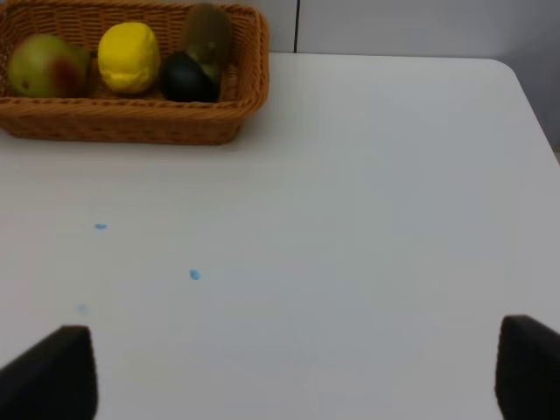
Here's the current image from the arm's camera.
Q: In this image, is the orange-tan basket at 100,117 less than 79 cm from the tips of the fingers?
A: yes
